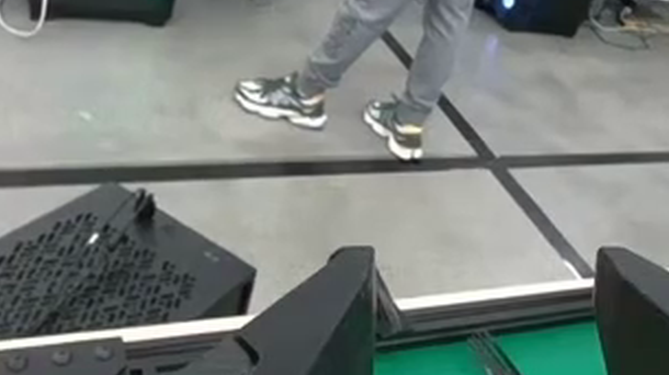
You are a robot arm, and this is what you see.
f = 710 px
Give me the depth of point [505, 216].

2.11 m

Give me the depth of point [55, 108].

2.08 m

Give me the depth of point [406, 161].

2.26 m

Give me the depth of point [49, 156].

1.91 m

